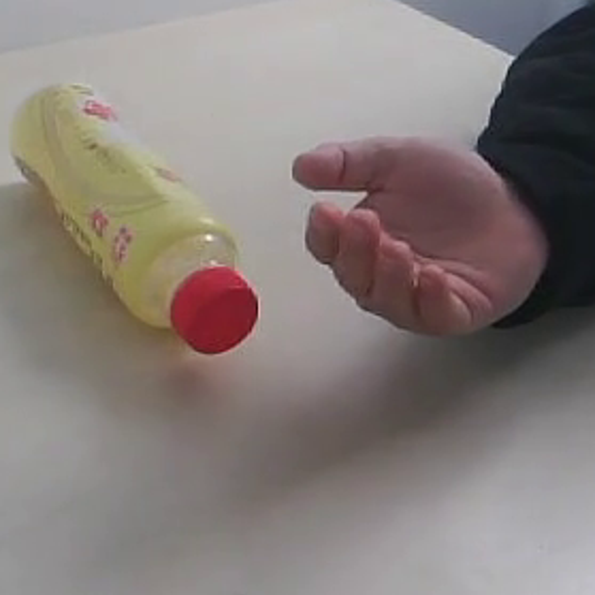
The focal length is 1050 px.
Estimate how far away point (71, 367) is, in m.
0.50
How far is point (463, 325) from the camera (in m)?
0.45
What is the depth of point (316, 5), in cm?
95.8
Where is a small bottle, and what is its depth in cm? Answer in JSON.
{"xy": [141, 224], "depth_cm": 50.4}
